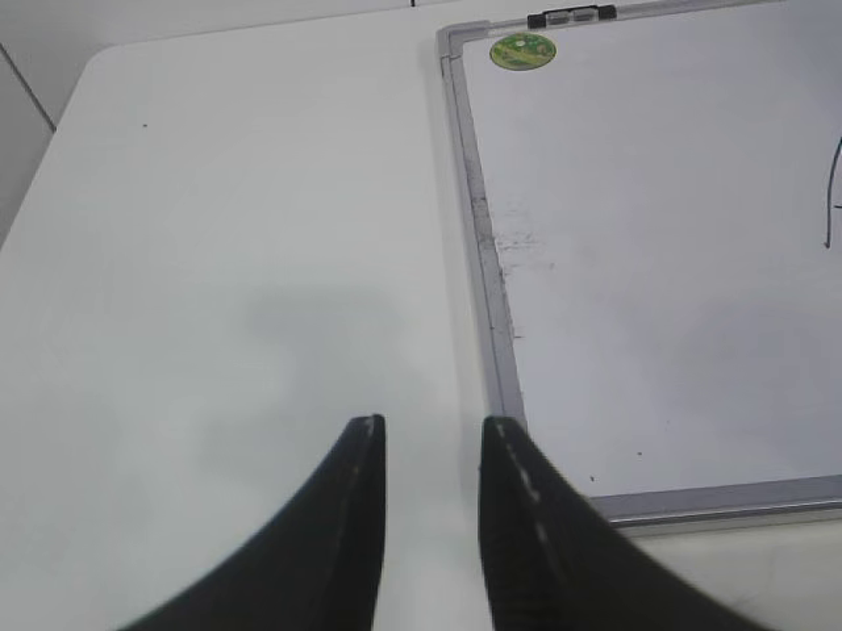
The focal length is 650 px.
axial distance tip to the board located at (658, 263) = 27.4 cm
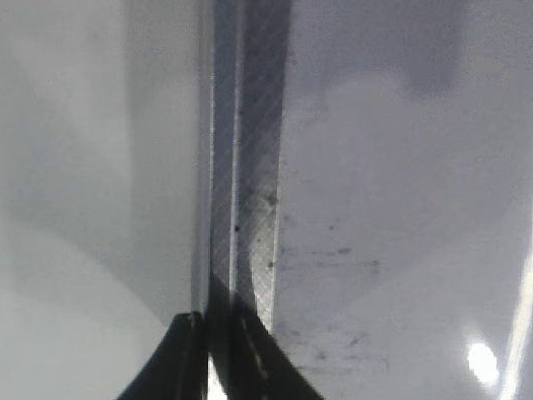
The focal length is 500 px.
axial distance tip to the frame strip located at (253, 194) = 0.9 cm
